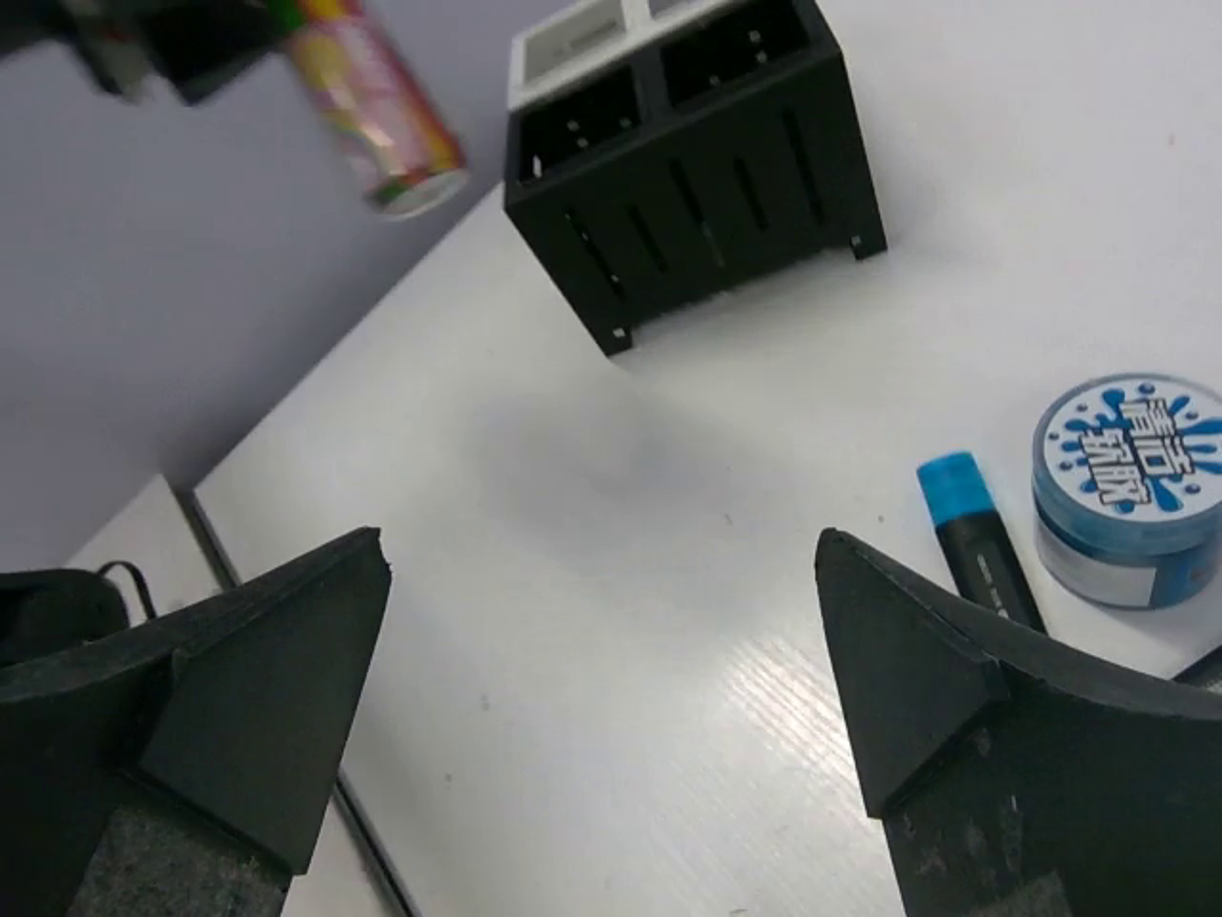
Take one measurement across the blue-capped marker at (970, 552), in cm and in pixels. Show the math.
Real span ≈ 2.6 cm
Endpoints: (948, 561), (1008, 537)
Span in the image = √((1008 − 948)² + (561 − 537)²) = 65 px
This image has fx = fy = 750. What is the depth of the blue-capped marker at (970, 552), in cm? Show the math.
Depth = focal length × real span / span in the image = 750 × 2.6 / 65 = 30.0 cm
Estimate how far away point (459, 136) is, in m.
0.707
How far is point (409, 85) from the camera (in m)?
0.281
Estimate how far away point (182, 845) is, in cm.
8.3
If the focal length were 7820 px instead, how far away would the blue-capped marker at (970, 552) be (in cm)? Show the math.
Depth = focal length × real span / span in the image = 7820 × 2.6 / 65 = 312.8 cm
